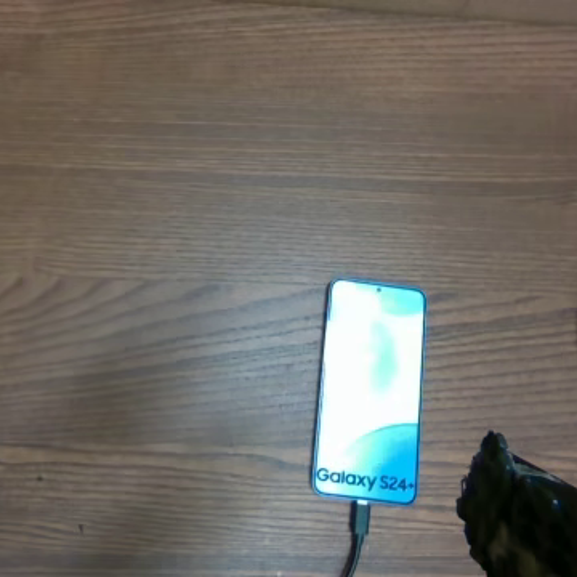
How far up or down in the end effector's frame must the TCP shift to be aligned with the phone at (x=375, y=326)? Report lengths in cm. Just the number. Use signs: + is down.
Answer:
+13
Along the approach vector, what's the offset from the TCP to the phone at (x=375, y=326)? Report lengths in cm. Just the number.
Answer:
27
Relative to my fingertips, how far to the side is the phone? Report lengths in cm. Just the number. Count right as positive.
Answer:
+11
